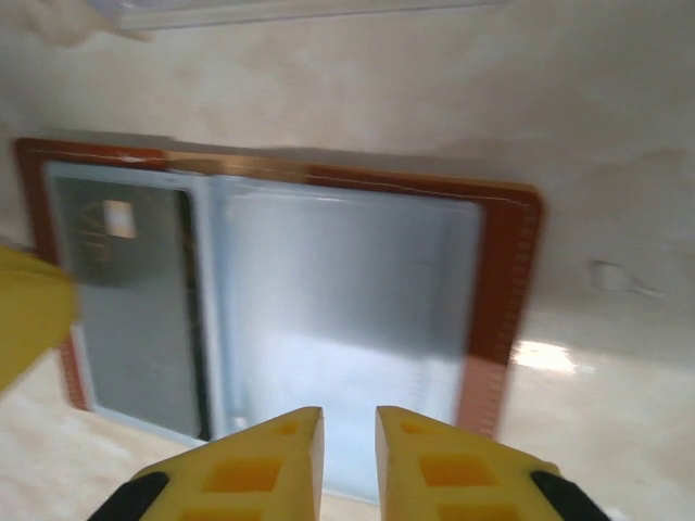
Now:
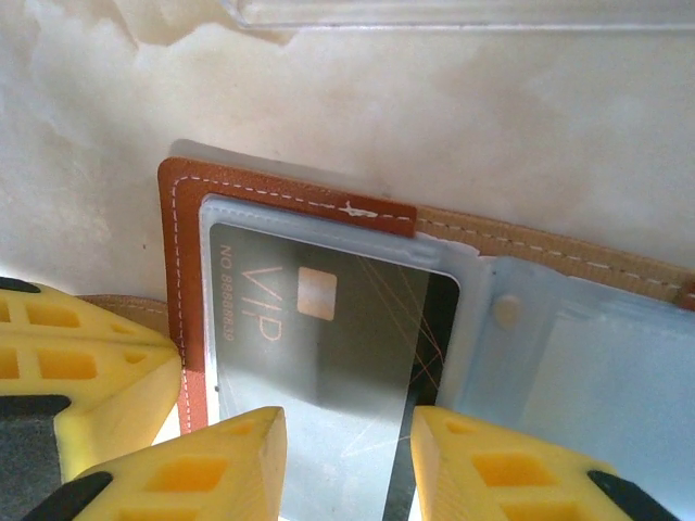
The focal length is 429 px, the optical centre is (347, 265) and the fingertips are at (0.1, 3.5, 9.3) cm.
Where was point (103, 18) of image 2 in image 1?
[29, 31]
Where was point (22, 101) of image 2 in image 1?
out of view
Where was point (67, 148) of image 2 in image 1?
[5, 128]
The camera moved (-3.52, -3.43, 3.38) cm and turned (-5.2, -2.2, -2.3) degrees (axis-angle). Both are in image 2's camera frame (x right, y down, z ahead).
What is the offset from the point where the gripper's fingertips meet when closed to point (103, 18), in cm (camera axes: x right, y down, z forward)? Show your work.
Same point in image 1: (29, 31)
Lens distortion: small
Corrected for the turn = (29, 31) rotated by (5.2, 2.2, 2.3) degrees = (47, -28)
Shift in x = 47 - 103 = -56 px
Pixels from centre = 47 - 347 = -300 px
Depth = (focal length · move right - pixels from centre · move ahead) / shift = (429 · (-3.52) - (-300) · 3.38) / (-56) = (-1510.08 - (-1014)) / (-56) = -496.08 / (-56) = 8.9 cm
Right of the camera = (x - centre x) · depth / focal length = (103 - 347) · 8.9 / 429 = -5.1 cm
Down from the camera = (y - centre y) · depth / focal length = (18 - 265) · 8.9 / 429 = -5.1 cm
From the fingertips = (right, down, depth) - fingertips = (-5.1, -5.1, 8.9) - (0.1, 3.5, 9.3) = (-5.2, -8.6, -0.4) cm
Would the fingertips close on that exact spot? no
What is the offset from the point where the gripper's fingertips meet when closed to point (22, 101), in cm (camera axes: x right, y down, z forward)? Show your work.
Same point in image 1: out of view, so can't triangulate
Estimated depth ≈ 10.5 cm
Right of the camera ≈ -8.1 cm
Down from the camera ≈ -4.1 cm
From the fingertips = (right, down, depth) - fingertips = (-8.1, -4.1, 10.5) - (0.1, 3.5, 9.3) = (-8.2, -7.6, 1.2) cm
Would the fingertips close on that exact spot? no
